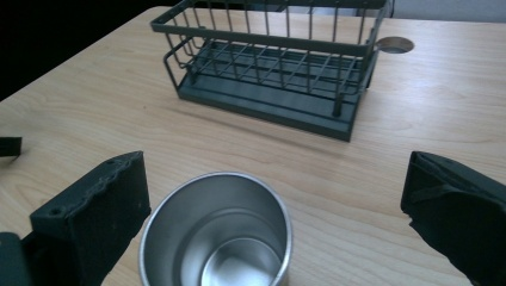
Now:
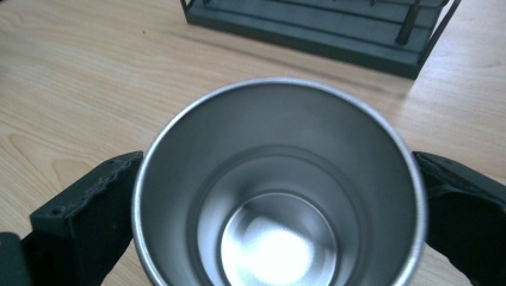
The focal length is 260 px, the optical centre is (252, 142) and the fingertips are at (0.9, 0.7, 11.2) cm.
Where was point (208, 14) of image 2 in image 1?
[194, 93]
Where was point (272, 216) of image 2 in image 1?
[239, 256]
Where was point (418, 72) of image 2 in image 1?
[349, 136]
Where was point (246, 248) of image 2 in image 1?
[217, 281]
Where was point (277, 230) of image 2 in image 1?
[242, 267]
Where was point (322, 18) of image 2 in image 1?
[280, 96]
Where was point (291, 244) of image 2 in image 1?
[252, 277]
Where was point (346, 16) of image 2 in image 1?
[297, 94]
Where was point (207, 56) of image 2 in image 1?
[194, 127]
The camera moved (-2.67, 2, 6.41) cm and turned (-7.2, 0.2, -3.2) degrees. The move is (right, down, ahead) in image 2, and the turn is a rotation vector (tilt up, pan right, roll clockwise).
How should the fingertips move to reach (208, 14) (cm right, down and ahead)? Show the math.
Same point in image 1: (194, 93)
Lens distortion: small
With the camera's turn undone = (194, 93) rotated by (7.2, -0.2, 3.2) degrees = (195, 55)
Shift in y = 55 − 14 = 41 px
Pixels from centre = 55 − 142 = -87 px
Depth = (focal length × move down − pixels from centre × move ahead) / shift = (260 × 2 − (-87) × 6.41) / 41 = (520 − (-557.67)) / 41 = 1077.67 / 41 = 26.3 cm
Right of the camera = (x − centre x) × depth / focal length = (208 − 252) × 26.3 / 260 = -4.5 cm
Down from the camera = (y − centre y) × depth / focal length = (14 − 142) × 26.3 / 260 = -12.9 cm
Offset = (right, down, depth) − fingertips = (-4.5, -12.9, 26.3) − (0.9, 0.7, 11.2) = (-5.4, -13.6, 15.1) cm
Between the fingers? no
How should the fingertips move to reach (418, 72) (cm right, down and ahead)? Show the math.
Same point in image 1: (349, 136)
Lens distortion: small
With the camera's turn undone = (349, 136) rotated by (7.2, -0.2, 3.2) degrees = (350, 109)
Shift in x = 350 − 418 = -68 px
Pixels from centre = 350 − 252 = 98 px
Depth = (focal length × move right − pixels from centre × move ahead) / shift = (260 × (-2.67) − 98 × 6.41) / (-68) = (-694.2 − 628.18) / (-68) = -1322.38 / (-68) = 19.4 cm
Right of the camera = (x − centre x) × depth / focal length = (418 − 252) × 19.4 / 260 = 12.4 cm
Down from the camera = (y − centre y) × depth / focal length = (72 − 142) × 19.4 / 260 = -5.2 cm
Offset = (right, down, depth) − fingertips = (12.4, -5.2, 19.4) − (0.9, 0.7, 11.2) = (11.5, -5.9, 8.2) cm
Between the fingers? no
